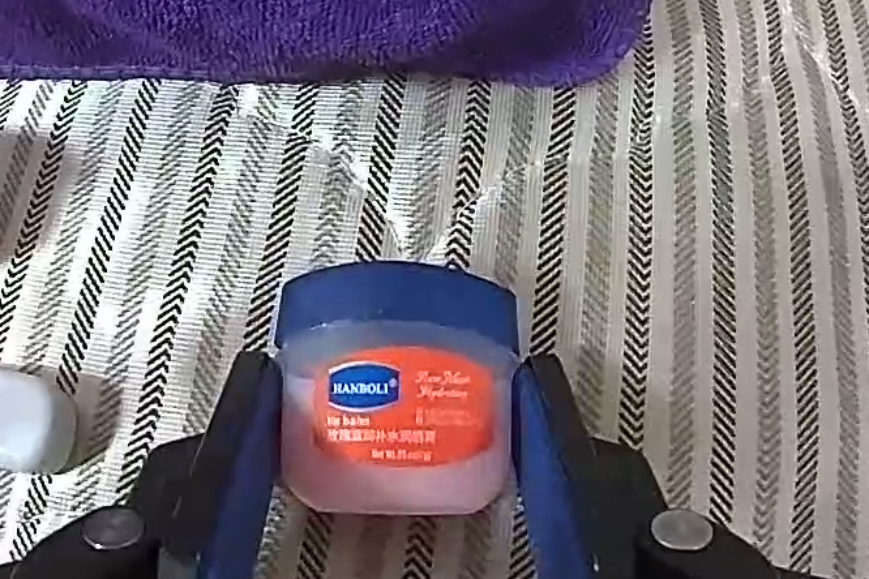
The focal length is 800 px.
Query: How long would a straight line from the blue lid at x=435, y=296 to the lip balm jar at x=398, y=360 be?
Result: 0.4 inches
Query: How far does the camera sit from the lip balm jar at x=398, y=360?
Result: 4.3 inches
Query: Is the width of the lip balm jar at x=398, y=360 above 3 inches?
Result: Nope
